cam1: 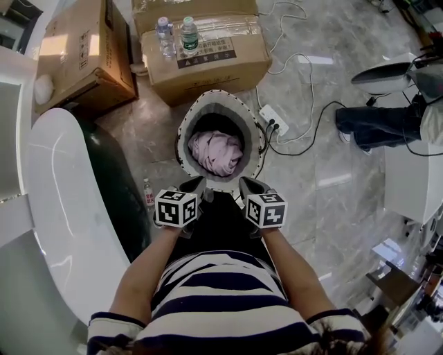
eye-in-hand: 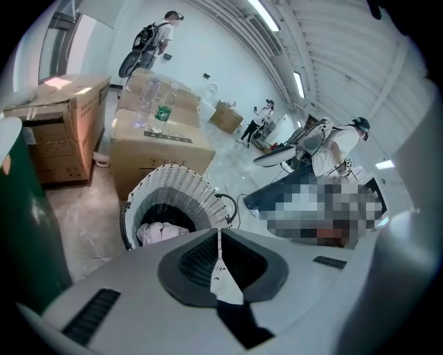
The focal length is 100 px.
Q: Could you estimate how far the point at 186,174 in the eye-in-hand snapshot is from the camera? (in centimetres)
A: 47.2 cm.
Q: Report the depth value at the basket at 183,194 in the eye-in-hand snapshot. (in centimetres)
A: 52.8 cm.
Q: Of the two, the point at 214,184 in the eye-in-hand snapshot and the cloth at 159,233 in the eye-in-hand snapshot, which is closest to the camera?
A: The cloth at 159,233 in the eye-in-hand snapshot.
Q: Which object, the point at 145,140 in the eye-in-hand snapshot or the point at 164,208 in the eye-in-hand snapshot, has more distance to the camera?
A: The point at 164,208 in the eye-in-hand snapshot.
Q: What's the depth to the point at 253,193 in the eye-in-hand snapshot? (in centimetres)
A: 119.5 cm.
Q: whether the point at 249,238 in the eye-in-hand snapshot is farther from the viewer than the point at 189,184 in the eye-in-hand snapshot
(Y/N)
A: N.
